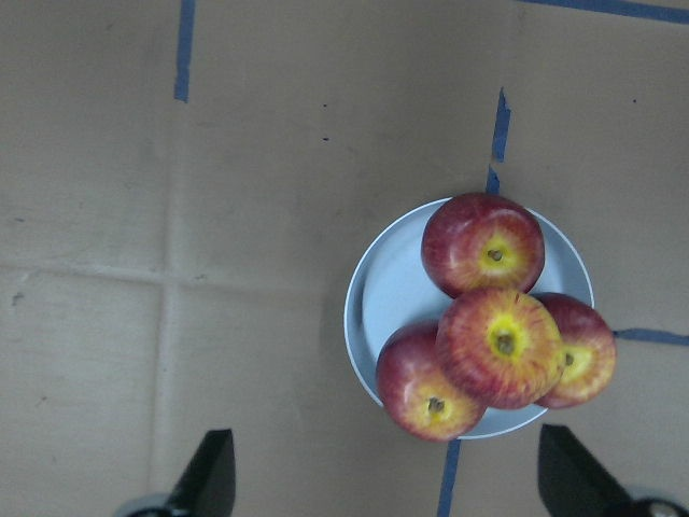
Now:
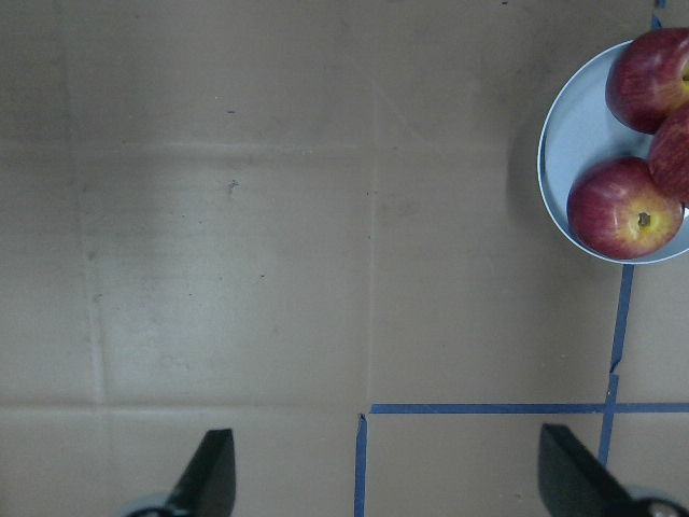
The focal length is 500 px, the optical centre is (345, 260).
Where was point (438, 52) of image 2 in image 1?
[251, 182]
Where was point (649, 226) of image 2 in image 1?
[442, 414]
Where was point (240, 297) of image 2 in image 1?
[17, 419]
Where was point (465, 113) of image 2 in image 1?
[277, 250]
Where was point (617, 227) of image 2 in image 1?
[405, 410]
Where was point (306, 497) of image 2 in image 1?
out of view
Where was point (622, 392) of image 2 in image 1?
out of view
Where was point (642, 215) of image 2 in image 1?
[432, 401]
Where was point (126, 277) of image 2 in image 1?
out of view
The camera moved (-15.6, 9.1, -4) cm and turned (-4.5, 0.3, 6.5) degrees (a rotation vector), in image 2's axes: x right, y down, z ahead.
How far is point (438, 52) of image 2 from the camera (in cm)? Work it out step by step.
In image 1: (251, 182)
Lens distortion: small
Corrected for the turn = (251, 182) rotated by (4.5, -0.3, -6.5) degrees = (236, 153)
Shift in x = 236 - 438 = -202 px
Pixels from centre = 236 - 345 = -109 px
Depth = (focal length * move right - pixels from centre * move ahead) / shift = (500 * (-15.6) - (-109) * (-4)) / (-202) = (-7800 - 436) / (-202) = -8236 / (-202) = 40.8 cm
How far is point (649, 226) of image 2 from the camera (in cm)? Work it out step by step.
In image 1: (442, 414)
Lens distortion: small
Corrected for the turn = (442, 414) rotated by (4.5, -0.3, -6.5) degrees = (452, 360)
Shift in x = 452 - 649 = -197 px
Pixels from centre = 452 - 345 = 107 px
Depth = (focal length * move right - pixels from centre * move ahead) / shift = (500 * (-15.6) - 107 * (-4)) / (-197) = (-7800 - (-428)) / (-197) = -7372 / (-197) = 37.4 cm
